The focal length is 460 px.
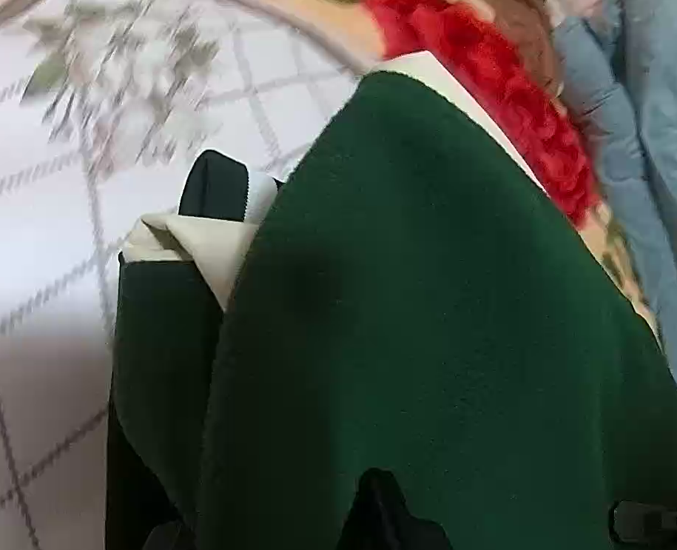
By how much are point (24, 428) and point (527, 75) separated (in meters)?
0.773

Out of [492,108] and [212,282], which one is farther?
[492,108]

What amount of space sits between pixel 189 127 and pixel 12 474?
186mm

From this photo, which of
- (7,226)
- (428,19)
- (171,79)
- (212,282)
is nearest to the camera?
(212,282)

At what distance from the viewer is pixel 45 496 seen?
123 millimetres

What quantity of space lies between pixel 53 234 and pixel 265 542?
6.03 inches

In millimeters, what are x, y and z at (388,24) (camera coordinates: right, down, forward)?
(57, -269, 426)

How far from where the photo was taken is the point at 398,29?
17.14 inches

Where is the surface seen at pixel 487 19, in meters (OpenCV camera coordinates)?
(0.258, -0.446, 0.657)

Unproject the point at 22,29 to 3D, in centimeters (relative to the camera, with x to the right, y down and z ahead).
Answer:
(-16.8, -15.1, 18.2)

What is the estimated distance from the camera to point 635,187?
0.652 meters

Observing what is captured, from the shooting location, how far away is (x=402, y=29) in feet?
1.447

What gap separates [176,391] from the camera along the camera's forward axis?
100 millimetres

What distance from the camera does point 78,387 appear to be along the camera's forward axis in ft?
0.482

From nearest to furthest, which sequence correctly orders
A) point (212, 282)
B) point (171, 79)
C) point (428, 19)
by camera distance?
point (212, 282) → point (171, 79) → point (428, 19)

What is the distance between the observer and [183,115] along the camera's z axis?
225 mm

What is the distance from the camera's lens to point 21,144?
164 mm

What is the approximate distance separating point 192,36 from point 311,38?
11.0cm

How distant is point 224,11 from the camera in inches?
11.14

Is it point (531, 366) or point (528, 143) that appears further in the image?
point (528, 143)

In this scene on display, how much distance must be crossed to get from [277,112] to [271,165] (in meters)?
0.046

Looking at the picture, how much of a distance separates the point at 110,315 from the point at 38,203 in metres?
0.061

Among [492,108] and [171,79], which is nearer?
[171,79]
